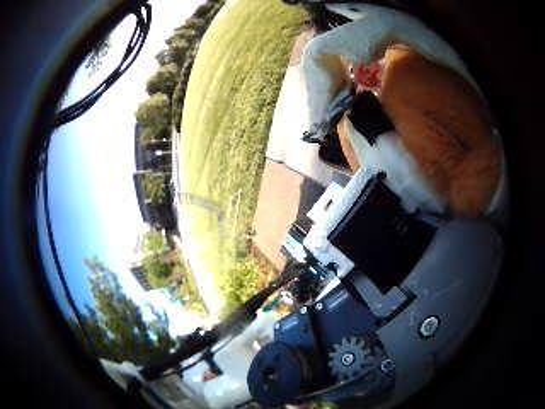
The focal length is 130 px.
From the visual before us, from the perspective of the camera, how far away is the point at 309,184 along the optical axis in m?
1.236

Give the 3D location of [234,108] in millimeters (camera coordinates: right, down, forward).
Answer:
(-677, -1686, 1982)

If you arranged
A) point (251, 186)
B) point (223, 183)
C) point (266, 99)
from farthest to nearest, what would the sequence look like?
point (223, 183), point (251, 186), point (266, 99)

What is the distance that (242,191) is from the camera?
2152mm

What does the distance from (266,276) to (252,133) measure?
2.214 m

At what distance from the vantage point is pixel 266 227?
1865 mm

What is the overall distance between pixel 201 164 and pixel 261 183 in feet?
10.187

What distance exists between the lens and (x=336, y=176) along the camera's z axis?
1.719 feet

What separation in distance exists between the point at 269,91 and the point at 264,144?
706 millimetres

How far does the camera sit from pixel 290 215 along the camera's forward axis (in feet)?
4.886

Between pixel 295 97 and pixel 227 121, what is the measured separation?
7.171 ft

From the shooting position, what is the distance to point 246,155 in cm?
191.0

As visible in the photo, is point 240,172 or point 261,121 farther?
point 240,172

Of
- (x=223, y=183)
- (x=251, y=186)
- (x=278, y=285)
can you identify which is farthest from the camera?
(x=223, y=183)

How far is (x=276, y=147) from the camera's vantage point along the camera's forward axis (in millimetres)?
741

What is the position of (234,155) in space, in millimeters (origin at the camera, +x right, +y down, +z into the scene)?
(-668, -807, 2198)

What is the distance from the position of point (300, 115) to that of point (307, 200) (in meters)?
0.855

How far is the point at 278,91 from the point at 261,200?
144.3cm

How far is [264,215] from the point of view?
72.99 inches

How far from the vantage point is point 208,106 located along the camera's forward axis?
9.658 feet

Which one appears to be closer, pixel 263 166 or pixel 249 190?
pixel 263 166

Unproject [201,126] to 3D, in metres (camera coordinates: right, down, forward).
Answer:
(-2.232, -2.374, 3.475)

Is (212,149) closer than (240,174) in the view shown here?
No
